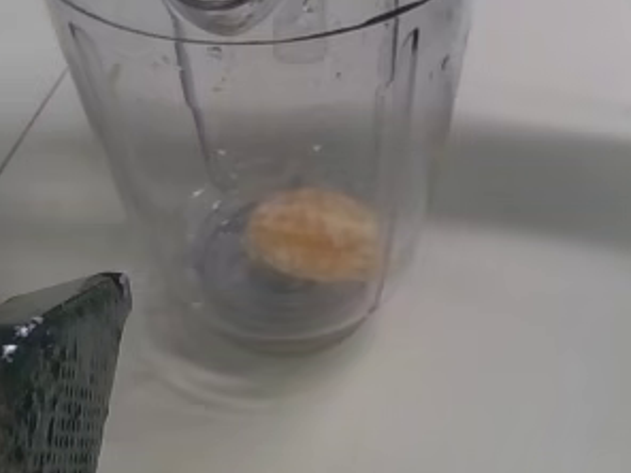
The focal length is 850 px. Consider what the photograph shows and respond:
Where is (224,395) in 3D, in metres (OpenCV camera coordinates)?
(-0.034, 0.060, 0.321)

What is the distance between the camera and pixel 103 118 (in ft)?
0.764

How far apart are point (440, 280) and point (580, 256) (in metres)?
0.063

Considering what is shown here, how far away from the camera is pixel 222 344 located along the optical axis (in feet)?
1.104

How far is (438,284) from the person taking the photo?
0.352m

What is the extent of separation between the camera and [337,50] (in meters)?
0.201

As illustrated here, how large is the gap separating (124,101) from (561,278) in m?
0.210

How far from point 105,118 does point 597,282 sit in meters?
0.218

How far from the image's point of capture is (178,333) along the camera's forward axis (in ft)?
1.116

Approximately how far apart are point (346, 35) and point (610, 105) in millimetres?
273

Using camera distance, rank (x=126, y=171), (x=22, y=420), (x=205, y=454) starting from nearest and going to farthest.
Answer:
(x=22, y=420) → (x=126, y=171) → (x=205, y=454)

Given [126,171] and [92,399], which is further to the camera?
[126,171]

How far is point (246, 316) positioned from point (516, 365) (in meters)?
0.110

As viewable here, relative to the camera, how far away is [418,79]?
23.4cm

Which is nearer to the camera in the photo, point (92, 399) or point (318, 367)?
point (92, 399)

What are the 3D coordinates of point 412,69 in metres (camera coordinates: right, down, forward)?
(0.026, -0.045, 0.226)

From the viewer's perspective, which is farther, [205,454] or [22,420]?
[205,454]

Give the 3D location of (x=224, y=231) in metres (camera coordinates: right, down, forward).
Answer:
(-0.028, -0.002, 0.258)

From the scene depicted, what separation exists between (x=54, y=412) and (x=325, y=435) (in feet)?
0.799

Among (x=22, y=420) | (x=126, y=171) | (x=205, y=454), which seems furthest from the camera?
(x=205, y=454)

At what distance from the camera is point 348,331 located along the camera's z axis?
330mm

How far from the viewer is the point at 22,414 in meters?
0.067

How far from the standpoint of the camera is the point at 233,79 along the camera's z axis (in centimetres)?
20.1
